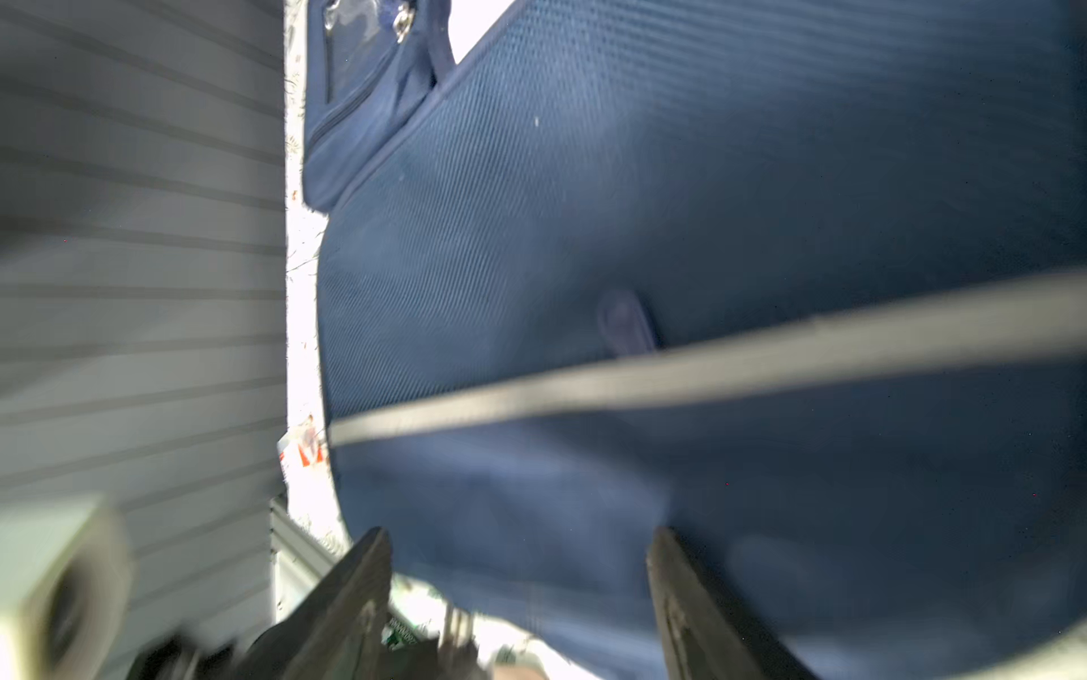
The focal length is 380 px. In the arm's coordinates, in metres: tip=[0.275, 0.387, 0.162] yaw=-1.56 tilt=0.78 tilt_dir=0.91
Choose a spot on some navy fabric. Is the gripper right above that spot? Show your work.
Navy fabric: pixel (705, 205)
Where the gripper would land: (569, 512)
Gap right in the image: about 0.038 m
Gap up in the image: about 0.077 m
Image right, in the arm's axes = (cos(yaw), sin(yaw)) = (cos(-1.56), sin(-1.56)) = (0.011, -1.000)
Image up, in the arm's axes = (-sin(yaw), cos(yaw)) = (1.000, 0.011)
Move = gap right * image right + gap up * image up = 0.038 * (0.011, -1.000) + 0.077 * (1.000, 0.011) = (0.077, -0.037) m
Target = tip + move = (0.275, 0.387) + (0.077, -0.037) = (0.352, 0.350) m
Length of the move = sqrt(0.077^2 + (-0.037)^2) = 0.085 m
Lined up (within 0.02 m)? 0.085 >= 0.02, so no
